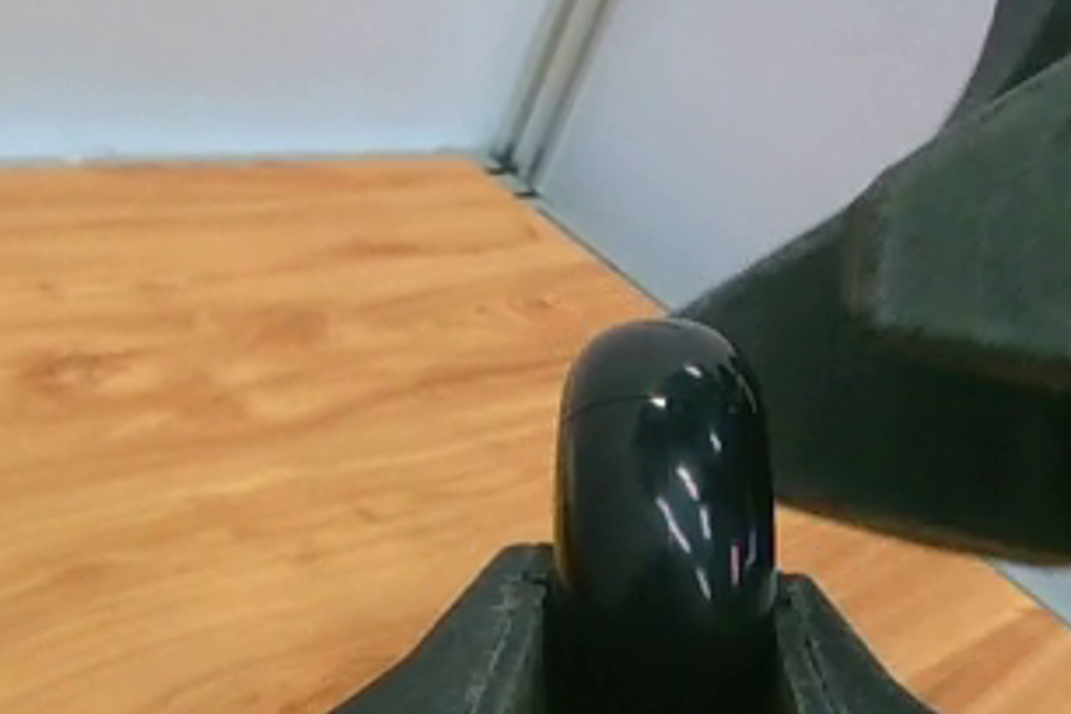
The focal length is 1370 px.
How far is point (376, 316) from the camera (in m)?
0.66
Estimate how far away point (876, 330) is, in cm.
9.2
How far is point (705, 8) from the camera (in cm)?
86.3
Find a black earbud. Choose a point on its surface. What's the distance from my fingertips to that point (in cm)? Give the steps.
Where the fingertips would meet: pixel (658, 595), depth: about 14.9 cm
Black earbud: pixel (663, 586), depth: about 11.3 cm
Forward = object depth - fingertip depth = 11.3 - 14.9 = -3.6 cm
Right of the fingertips: about 0.1 cm
Down from the fingertips: about -0.5 cm
Total distance = sqrt(forward^2 + right^2 + down^2) = sqrt((-3.6)^2 + 0.1^2 + (-0.5)^2) = 3.6 cm
